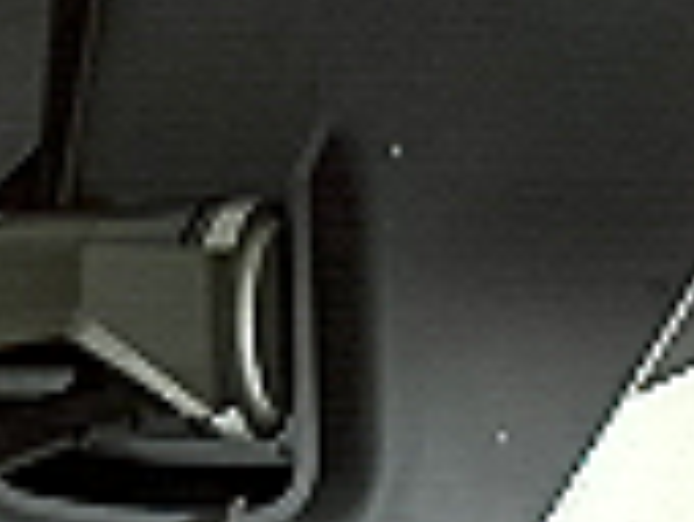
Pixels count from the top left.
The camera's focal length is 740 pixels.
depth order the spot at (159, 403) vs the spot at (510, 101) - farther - The spot at (510, 101)
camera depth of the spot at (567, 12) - 40 centimetres
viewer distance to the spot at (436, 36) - 41 centimetres
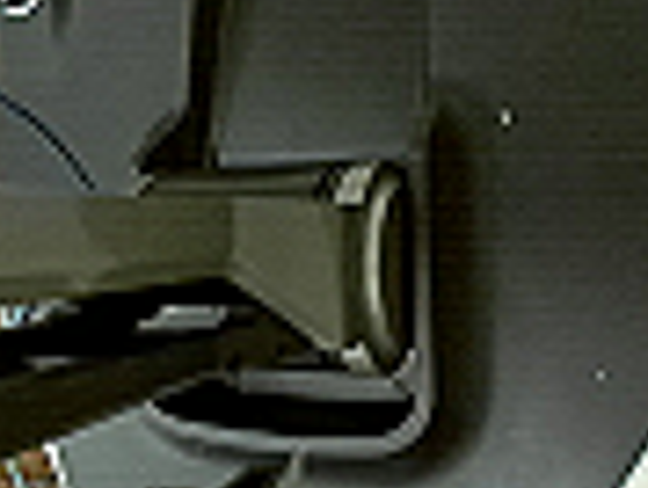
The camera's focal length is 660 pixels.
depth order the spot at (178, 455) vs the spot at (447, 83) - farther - The spot at (178, 455)
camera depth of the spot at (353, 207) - 34 centimetres
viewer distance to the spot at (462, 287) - 39 centimetres
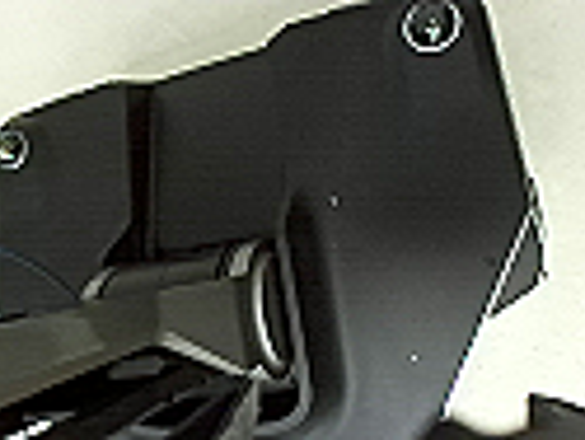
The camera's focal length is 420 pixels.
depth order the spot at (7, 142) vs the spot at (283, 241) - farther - The spot at (7, 142)
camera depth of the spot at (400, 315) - 38 centimetres
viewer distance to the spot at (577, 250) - 59 centimetres
